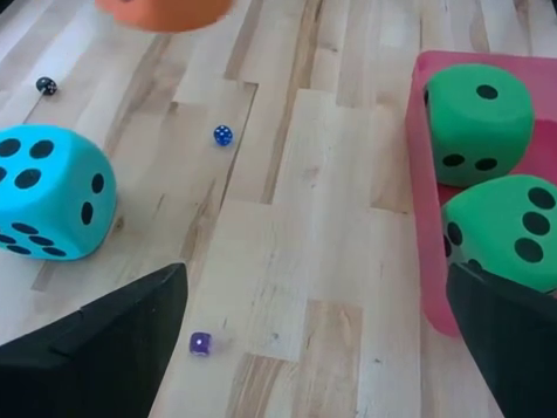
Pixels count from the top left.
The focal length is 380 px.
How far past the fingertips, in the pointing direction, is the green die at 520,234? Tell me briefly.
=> Roughly 11.9 centimeters ahead of the tips.
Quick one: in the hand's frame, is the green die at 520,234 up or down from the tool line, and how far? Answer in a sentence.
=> The gripper should go 3.9 centimeters down.
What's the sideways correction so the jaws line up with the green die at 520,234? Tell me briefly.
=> 13.6 centimeters to the right, roughly.
